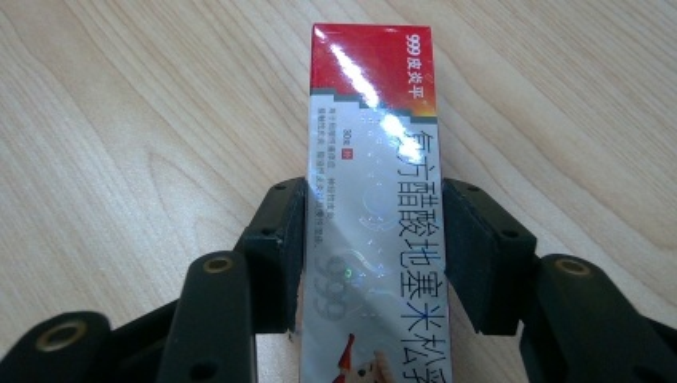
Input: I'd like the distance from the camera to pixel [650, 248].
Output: Pixel [650, 248] sits about 0.124 meters away.
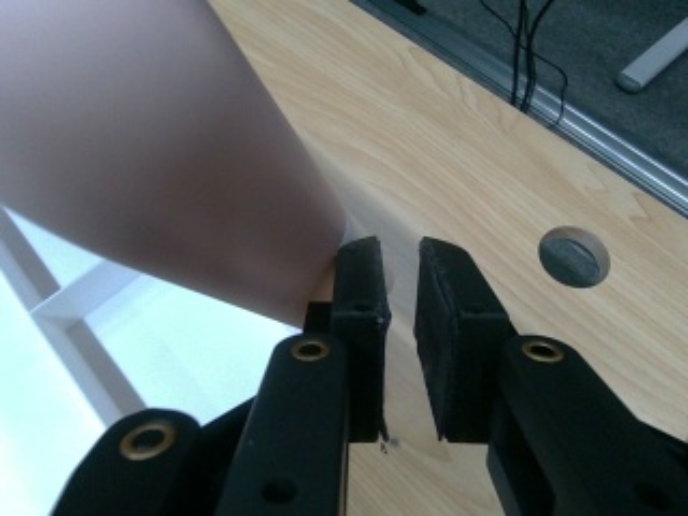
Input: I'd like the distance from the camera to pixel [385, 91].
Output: Pixel [385, 91] sits about 0.411 meters away.
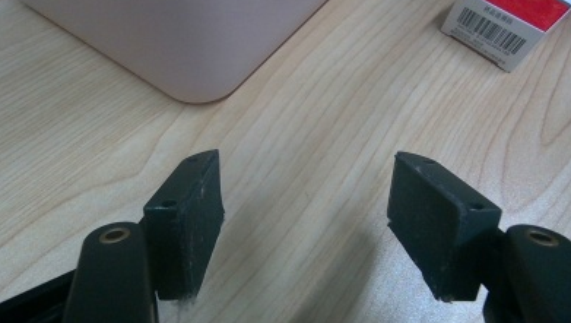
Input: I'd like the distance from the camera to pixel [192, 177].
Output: Pixel [192, 177] sits about 0.079 meters away.
